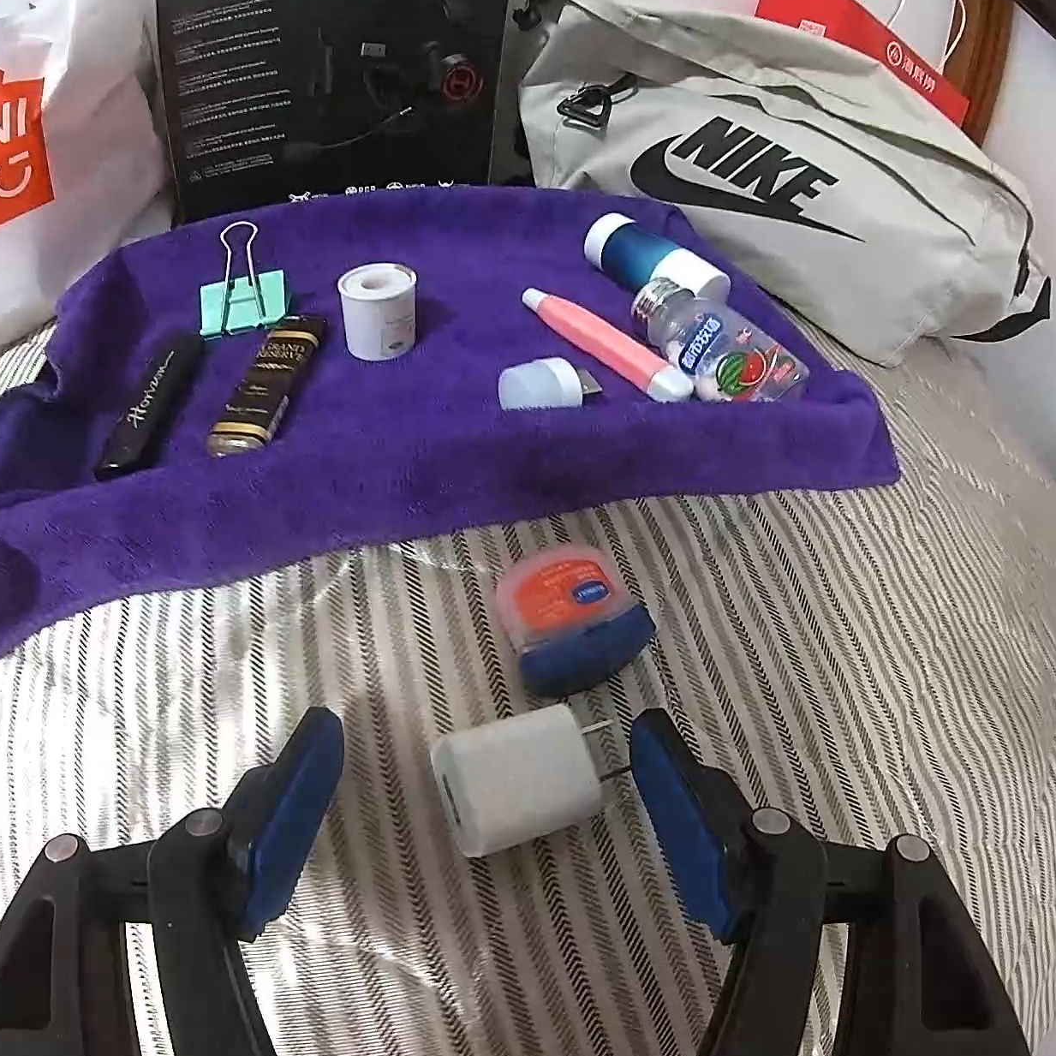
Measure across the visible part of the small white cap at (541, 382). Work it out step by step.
True size ≈ 2.8 cm
Opposite edges: (497, 385), (582, 381)
Size in pixels = √((582 − 497)² + (385 − 381)²) = 85 px
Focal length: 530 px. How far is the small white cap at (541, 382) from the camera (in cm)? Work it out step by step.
Distance = focal length × true size / size in pixels = 530 × 2.8 / 85 = 17.5 cm
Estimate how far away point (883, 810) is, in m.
0.119
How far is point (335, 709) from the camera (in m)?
0.129
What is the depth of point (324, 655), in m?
0.137
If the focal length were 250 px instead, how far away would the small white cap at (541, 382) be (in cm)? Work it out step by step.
Distance = focal length × true size / size in pixels = 250 × 2.8 / 85 = 8.2 cm
